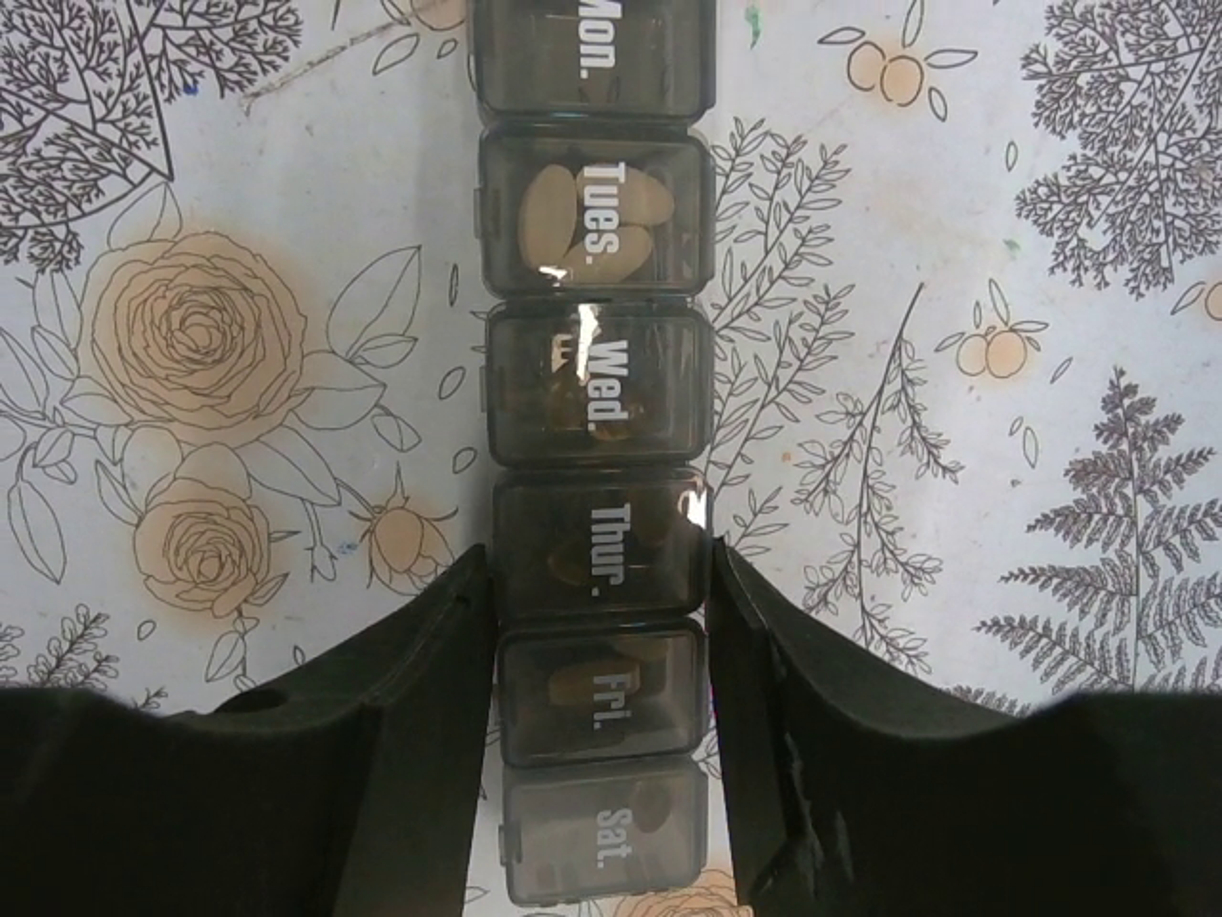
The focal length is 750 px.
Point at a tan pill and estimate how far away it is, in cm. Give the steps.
Location: (548, 201)
Opposite edges: (543, 267), (551, 166)
Size in the image = √((551 − 543)² + (267 − 166)²) = 101 px
Real size ≈ 1.6 cm
Depth = focal length × real size / size in the image = 750 × 1.6 / 101 = 11.9 cm
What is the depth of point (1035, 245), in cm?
15.8
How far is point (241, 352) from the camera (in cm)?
14.2
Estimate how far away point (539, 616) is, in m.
0.133
